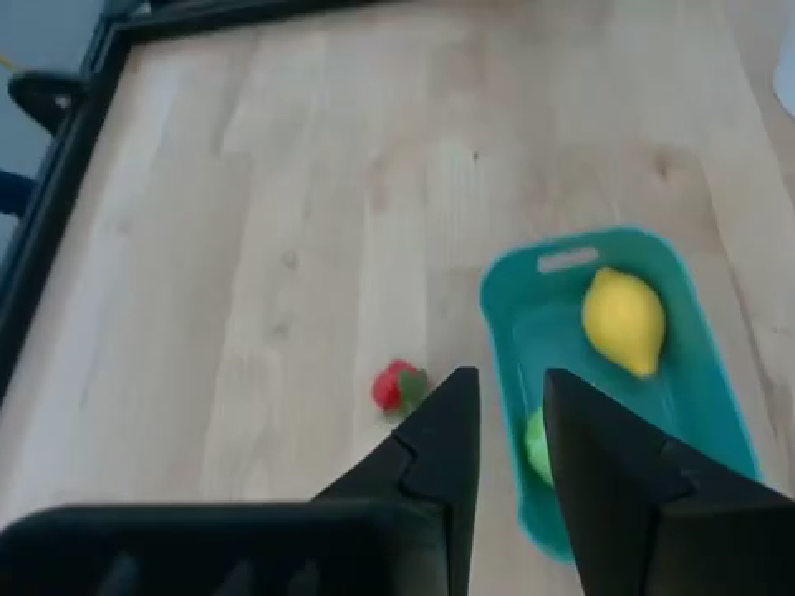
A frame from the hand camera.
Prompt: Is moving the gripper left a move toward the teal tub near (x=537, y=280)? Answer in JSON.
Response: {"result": false}

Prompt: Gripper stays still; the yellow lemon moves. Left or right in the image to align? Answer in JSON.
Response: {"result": "left"}

